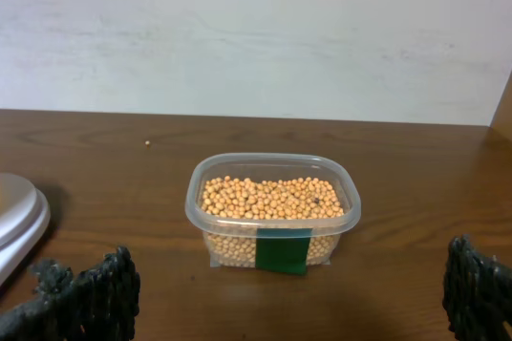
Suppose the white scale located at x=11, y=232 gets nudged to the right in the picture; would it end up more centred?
yes
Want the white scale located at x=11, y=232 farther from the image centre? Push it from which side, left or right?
right
